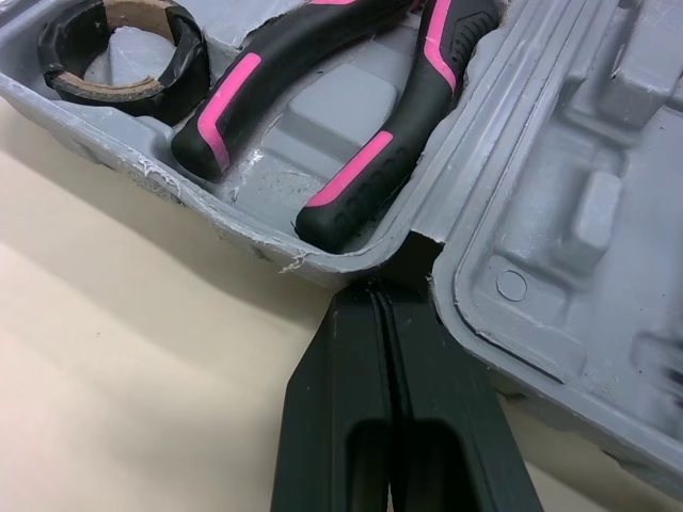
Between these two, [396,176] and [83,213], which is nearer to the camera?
[396,176]

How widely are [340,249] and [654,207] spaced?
3.47 inches

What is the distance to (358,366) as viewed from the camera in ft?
0.204

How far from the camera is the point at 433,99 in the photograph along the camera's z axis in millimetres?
101

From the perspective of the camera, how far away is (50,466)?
92 millimetres

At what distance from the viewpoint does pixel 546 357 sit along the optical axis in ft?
0.242

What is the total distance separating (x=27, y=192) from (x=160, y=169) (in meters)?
0.064

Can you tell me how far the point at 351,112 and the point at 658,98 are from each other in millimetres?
85

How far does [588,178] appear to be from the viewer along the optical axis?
0.354 ft

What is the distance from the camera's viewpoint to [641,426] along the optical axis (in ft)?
0.221

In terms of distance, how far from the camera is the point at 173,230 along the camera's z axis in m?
0.115

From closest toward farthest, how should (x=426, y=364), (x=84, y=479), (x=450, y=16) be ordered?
(x=426, y=364)
(x=84, y=479)
(x=450, y=16)

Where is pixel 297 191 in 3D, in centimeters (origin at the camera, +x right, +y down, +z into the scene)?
(-0.9, -1.6, 10.4)

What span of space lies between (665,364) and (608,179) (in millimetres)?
46

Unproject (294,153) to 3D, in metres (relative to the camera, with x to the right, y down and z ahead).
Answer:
(-0.011, -0.026, 0.109)

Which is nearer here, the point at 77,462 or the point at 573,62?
the point at 77,462

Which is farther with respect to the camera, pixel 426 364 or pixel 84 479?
pixel 84 479

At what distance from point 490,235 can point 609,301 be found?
1.56 inches

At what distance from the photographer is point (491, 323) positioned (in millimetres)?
76

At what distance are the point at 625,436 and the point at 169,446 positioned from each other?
3.57 inches

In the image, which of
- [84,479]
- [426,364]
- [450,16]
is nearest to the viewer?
[426,364]

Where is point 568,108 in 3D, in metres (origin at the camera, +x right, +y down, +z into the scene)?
(0.067, -0.042, 0.118)

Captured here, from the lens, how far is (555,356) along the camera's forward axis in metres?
0.083
